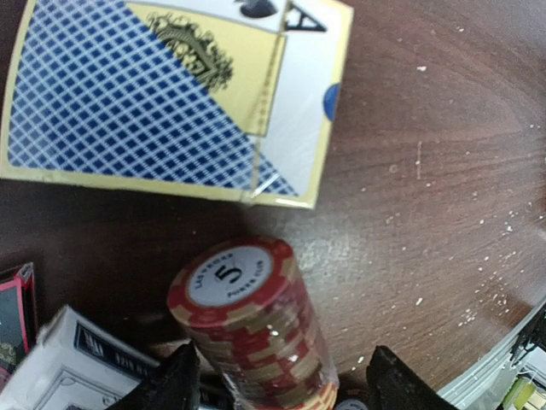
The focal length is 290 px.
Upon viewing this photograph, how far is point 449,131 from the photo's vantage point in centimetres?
12.8

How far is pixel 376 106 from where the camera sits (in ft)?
0.350

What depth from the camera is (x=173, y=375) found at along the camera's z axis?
0.072 meters

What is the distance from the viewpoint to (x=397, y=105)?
0.110 m

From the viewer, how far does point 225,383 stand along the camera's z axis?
0.081 metres

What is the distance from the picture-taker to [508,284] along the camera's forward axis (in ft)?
0.749

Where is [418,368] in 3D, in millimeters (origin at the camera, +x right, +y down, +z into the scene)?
(112, 126, 192)

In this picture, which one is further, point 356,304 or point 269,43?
point 356,304

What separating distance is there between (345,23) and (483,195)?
5.91 inches

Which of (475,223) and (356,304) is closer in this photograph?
(356,304)

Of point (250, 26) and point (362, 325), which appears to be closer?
point (250, 26)

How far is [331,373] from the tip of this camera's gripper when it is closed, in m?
0.019

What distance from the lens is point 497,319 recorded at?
250mm

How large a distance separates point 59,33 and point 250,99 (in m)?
0.053

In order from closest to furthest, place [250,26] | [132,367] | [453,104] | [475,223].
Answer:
[250,26] < [132,367] < [453,104] < [475,223]

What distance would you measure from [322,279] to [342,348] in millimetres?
52

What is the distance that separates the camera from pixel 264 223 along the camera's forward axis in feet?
0.337

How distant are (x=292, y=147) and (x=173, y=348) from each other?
0.297 feet

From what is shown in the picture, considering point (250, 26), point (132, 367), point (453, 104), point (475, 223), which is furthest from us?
point (475, 223)

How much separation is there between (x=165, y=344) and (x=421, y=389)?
3.67 inches

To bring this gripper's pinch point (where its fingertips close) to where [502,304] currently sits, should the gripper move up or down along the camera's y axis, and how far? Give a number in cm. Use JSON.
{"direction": "down", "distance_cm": 4.7}

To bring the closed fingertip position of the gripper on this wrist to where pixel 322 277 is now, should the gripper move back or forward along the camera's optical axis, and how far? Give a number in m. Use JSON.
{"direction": "forward", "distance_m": 0.027}

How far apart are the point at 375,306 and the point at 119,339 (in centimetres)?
12.3

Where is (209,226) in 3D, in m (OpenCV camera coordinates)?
(-0.024, 0.005, 0.095)

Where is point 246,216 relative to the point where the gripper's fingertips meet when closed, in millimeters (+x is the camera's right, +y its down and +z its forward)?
(-13, -52, 6)

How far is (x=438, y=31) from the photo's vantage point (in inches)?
4.27

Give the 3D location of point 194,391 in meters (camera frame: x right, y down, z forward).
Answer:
(-0.031, 0.064, 0.087)
